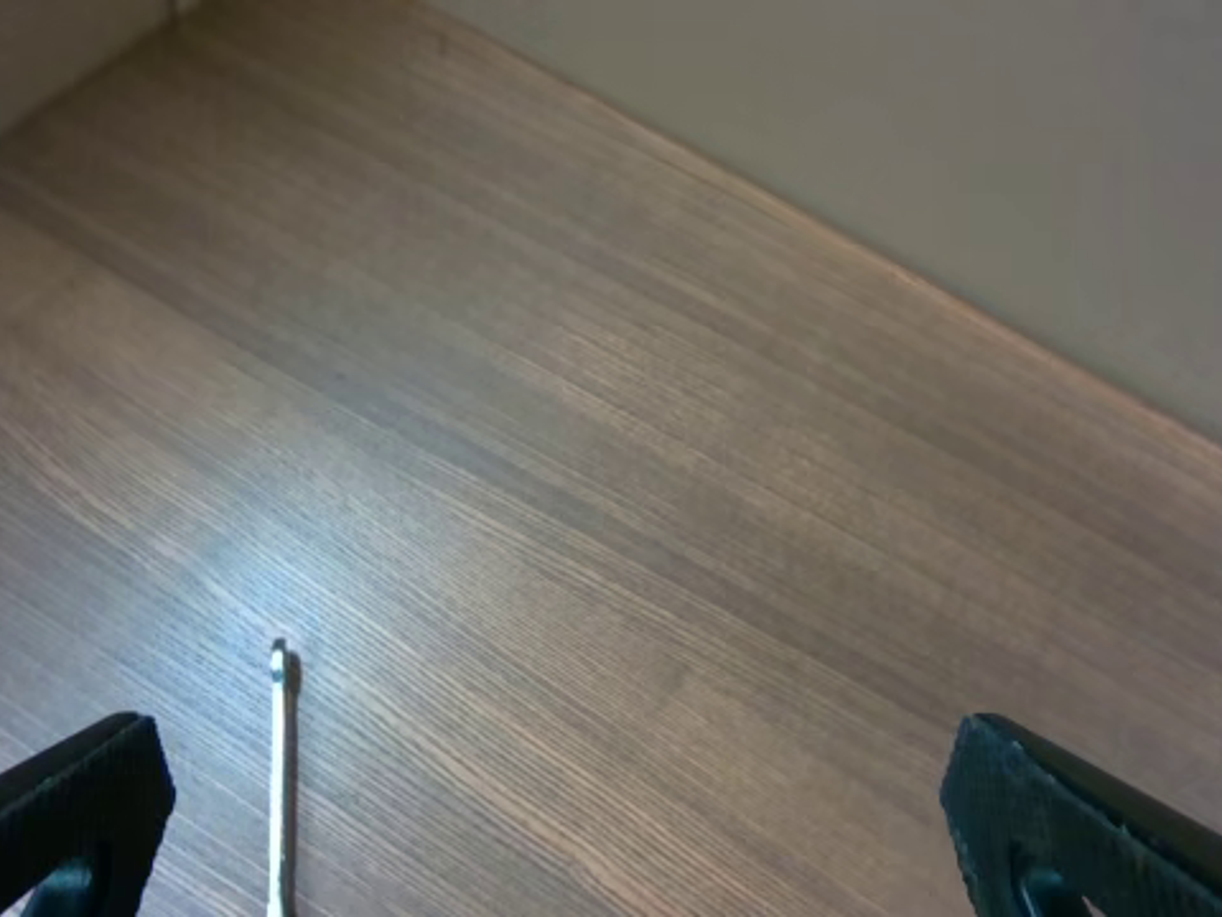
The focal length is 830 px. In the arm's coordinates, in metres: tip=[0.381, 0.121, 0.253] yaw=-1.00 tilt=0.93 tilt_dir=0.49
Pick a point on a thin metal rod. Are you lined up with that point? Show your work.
Thin metal rod: pixel (283, 661)
Going straight down, the gripper lands at: (490, 843)
Offset right in the image: about -0.091 m
Offset up in the image: about 0.069 m
Image right, in the arm's axes = (cos(yaw), sin(yaw)) = (cos(-1.00), sin(-1.00)) = (0.540, -0.841)
Image up, in the arm's axes = (-sin(yaw), cos(yaw)) = (0.841, 0.540)
Move = offset right * image right + offset up * image up = -0.091 * (0.540, -0.841) + 0.069 * (0.841, 0.540) = (0.009, 0.114) m
New position = tip + move = (0.381, 0.121) + (0.009, 0.114) = (0.390, 0.235) m
Length of the move = sqrt(0.009^2 + 0.114^2) = 0.114 m
Lined up (within 0.02 m)? 0.114 >= 0.02, so no
